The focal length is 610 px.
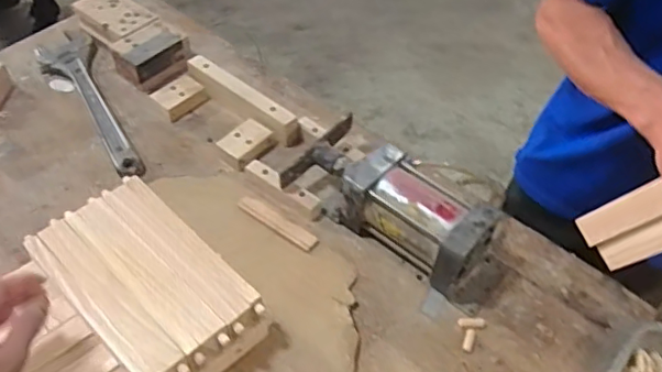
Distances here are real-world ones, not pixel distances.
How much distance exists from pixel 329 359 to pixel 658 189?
398mm

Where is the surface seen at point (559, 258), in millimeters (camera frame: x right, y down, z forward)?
(315, 99, 847)

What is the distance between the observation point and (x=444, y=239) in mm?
740

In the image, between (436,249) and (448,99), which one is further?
(448,99)

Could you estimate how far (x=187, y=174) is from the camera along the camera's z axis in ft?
2.977

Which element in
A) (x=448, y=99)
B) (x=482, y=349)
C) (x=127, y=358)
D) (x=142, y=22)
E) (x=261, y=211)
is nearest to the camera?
(x=127, y=358)

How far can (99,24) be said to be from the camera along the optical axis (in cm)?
105.0

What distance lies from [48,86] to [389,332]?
68.4cm

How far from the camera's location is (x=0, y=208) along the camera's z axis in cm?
85.0

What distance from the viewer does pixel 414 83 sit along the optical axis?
2338 millimetres

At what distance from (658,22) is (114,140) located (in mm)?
742

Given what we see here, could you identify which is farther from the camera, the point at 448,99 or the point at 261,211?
the point at 448,99

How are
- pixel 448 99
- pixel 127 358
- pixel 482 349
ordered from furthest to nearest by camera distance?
pixel 448 99 > pixel 482 349 > pixel 127 358

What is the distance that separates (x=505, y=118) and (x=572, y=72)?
1463 millimetres

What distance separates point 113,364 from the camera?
669 mm

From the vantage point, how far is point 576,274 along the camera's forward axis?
0.831 m

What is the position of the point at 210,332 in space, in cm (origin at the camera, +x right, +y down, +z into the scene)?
(-12.9, 15.7, 65.6)

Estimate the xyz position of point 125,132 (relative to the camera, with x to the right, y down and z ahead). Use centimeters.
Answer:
(-32.0, -8.3, 95.9)

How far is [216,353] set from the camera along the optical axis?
66.8cm

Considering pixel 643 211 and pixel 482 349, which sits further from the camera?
pixel 482 349

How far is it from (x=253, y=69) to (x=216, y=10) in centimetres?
149.0

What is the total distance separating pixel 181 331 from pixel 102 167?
347mm

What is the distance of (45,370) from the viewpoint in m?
0.659
